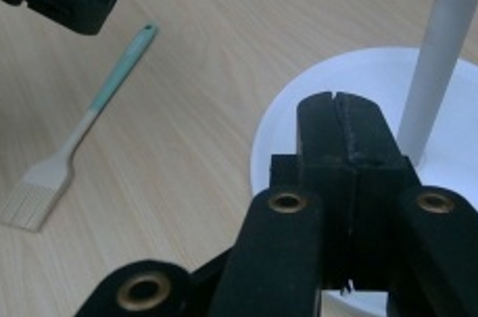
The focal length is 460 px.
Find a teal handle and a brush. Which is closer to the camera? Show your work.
Teal handle: pixel (142, 40), depth ≈ 39.8 cm
Brush: pixel (40, 188), depth ≈ 30.7 cm
Comparison: 30.7 < 39.8
Closer to the camera: brush
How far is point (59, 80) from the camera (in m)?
0.381
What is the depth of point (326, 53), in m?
0.385
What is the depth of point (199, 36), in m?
0.407
